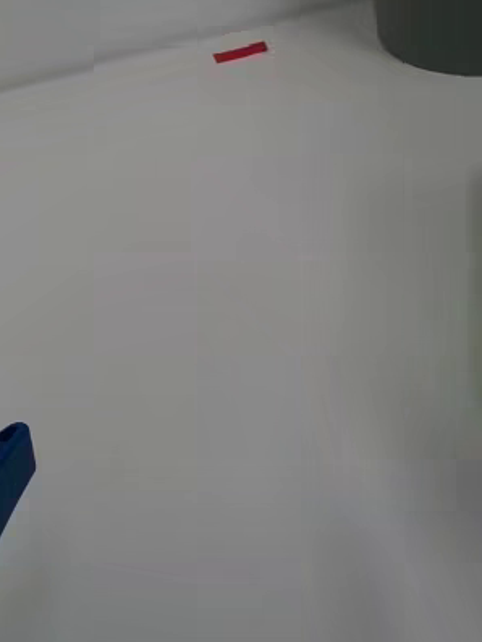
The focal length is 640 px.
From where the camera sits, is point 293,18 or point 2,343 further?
point 293,18

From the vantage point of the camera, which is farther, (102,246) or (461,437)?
(102,246)

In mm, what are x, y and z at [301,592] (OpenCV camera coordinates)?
(23, 100, 246)

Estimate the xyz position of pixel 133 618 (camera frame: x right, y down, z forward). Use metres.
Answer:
(-0.040, 0.111, 0.252)

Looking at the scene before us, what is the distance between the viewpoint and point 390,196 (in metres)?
0.374

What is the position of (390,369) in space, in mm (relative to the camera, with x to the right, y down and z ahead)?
(70, 22, 298)

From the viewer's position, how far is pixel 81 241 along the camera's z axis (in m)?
0.399

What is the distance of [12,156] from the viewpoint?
0.480 metres

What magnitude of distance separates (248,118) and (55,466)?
0.278m

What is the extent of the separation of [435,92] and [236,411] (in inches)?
11.18

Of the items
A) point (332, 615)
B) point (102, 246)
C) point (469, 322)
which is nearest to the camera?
point (332, 615)

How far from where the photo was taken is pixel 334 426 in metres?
0.285

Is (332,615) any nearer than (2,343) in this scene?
Yes

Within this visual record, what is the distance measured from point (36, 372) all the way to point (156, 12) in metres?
0.344

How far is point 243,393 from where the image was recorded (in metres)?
0.305

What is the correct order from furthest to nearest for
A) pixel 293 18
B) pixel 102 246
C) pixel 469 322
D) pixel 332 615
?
pixel 293 18 → pixel 102 246 → pixel 469 322 → pixel 332 615

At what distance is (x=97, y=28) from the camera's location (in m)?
0.522

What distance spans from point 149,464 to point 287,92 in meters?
0.306

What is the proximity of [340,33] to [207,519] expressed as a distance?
420 millimetres

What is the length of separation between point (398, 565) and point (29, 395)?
0.632ft

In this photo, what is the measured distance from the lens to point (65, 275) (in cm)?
38.1

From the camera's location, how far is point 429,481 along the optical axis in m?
0.261

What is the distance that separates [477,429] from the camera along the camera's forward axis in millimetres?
271
